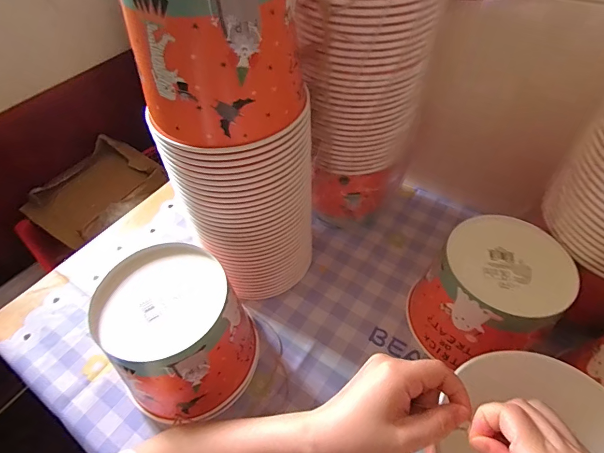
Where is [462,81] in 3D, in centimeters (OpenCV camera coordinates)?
(41.6, -37.4, 95.7)

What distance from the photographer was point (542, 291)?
0.380m

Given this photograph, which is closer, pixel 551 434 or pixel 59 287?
pixel 551 434

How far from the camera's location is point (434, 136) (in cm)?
104.6

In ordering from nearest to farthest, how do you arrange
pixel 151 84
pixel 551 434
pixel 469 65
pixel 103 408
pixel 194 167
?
pixel 551 434 < pixel 151 84 < pixel 194 167 < pixel 103 408 < pixel 469 65

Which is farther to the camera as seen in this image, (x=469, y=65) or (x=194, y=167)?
(x=469, y=65)

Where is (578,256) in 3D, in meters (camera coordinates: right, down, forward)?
(0.295, 0.032, 0.394)

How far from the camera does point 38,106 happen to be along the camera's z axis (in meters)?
0.826

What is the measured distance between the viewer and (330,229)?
0.604 m

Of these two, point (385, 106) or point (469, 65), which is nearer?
point (385, 106)

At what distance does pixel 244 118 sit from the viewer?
317mm

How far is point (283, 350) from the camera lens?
47.5cm

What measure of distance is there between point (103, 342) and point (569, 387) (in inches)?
16.12

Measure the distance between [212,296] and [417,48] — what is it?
32.6cm

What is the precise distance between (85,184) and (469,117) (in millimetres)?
1031

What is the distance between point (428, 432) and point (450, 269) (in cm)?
18.8

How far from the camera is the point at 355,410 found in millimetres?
261

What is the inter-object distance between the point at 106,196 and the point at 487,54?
103.3 centimetres

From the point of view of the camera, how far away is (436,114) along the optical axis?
100.6cm

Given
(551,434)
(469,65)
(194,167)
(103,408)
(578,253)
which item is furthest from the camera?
(469,65)

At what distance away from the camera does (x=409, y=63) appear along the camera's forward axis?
1.273ft

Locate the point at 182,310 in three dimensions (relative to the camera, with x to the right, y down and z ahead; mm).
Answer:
(-114, 80, 355)

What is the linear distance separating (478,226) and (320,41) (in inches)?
10.69
